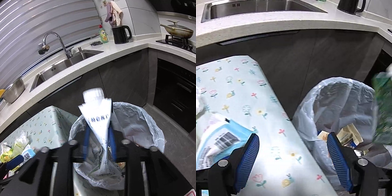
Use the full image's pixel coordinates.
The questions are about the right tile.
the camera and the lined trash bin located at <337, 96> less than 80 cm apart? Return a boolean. True
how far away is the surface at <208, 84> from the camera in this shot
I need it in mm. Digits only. 277
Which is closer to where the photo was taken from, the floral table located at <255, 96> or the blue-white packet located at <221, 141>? blue-white packet
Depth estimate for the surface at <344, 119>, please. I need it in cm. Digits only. 43.9
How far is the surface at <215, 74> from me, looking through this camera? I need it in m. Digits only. 0.300
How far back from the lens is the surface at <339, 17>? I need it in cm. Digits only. 57.9
